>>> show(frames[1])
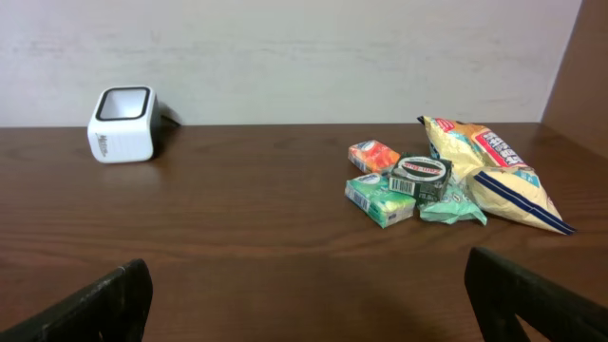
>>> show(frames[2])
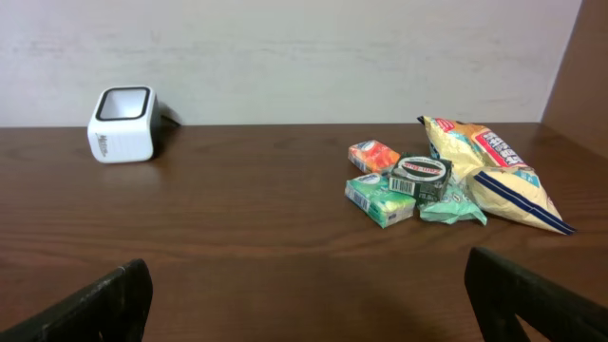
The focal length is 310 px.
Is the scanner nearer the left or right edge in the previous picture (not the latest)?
left
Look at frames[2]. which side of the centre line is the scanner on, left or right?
left
